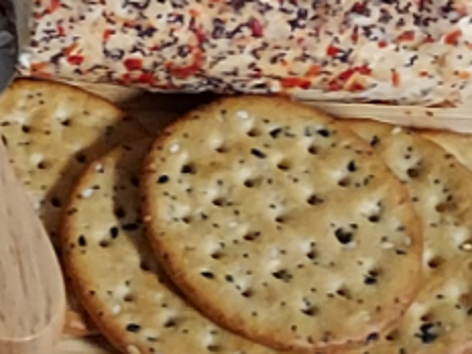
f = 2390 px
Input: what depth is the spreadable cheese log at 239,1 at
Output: 0.535 meters
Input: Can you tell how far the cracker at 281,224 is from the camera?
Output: 0.515 meters
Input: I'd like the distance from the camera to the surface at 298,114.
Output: 0.534 meters
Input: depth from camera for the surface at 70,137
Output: 0.530 meters
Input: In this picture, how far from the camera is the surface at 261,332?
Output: 0.498 meters
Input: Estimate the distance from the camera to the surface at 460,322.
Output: 0.509 meters
